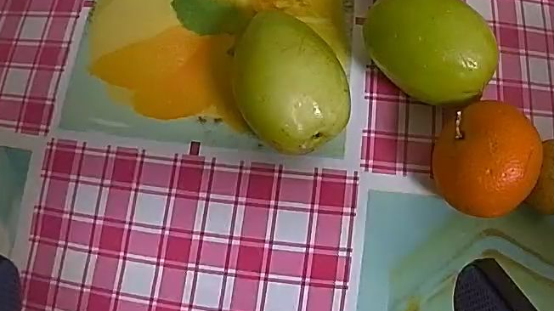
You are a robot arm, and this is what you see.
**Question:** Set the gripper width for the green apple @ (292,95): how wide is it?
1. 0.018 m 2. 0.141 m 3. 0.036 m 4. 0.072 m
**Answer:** 3

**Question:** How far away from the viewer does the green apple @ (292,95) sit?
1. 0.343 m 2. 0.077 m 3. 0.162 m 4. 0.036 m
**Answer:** 3

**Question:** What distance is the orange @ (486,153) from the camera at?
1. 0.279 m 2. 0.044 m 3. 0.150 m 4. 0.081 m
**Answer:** 3

